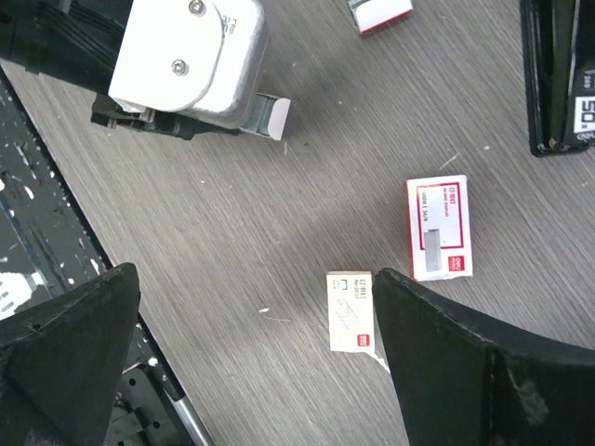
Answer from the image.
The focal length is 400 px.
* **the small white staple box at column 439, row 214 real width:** 3.7 cm.
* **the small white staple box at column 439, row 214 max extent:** 6.6 cm.
